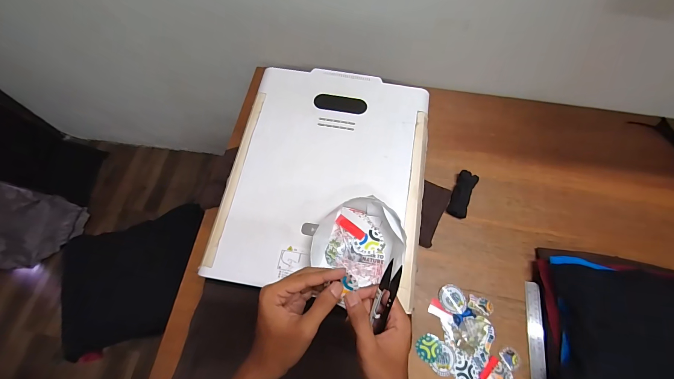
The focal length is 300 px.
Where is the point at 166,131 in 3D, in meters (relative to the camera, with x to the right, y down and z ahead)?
(-0.992, -0.335, 1.730)

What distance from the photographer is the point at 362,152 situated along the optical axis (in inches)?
25.38

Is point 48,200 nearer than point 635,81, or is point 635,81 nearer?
point 635,81

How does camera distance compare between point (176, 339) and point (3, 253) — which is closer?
point (176, 339)

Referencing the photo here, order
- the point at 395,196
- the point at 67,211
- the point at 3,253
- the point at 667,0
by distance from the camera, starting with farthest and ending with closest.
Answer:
the point at 67,211 > the point at 3,253 > the point at 667,0 > the point at 395,196

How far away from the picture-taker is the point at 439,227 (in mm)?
755

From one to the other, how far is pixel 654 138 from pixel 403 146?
795mm

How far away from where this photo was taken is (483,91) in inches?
39.29

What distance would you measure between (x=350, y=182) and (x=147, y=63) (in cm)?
160.0

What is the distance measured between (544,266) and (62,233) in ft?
6.760

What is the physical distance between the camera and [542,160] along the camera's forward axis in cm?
84.0

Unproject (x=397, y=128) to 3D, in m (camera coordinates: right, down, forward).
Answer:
(0.135, -0.137, 0.664)

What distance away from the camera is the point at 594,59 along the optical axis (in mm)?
827

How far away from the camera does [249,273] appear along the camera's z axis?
0.551 m

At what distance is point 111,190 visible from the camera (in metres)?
1.625

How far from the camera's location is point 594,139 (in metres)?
0.862

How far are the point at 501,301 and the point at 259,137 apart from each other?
2.197 feet

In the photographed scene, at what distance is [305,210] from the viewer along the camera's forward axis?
597 millimetres

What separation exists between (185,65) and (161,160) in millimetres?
565

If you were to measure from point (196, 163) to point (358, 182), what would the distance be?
1.491 meters

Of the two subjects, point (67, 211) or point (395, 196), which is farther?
point (67, 211)

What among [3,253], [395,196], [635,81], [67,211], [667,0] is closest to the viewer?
[395,196]

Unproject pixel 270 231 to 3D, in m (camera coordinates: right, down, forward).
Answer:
(-0.130, 0.081, 0.585)
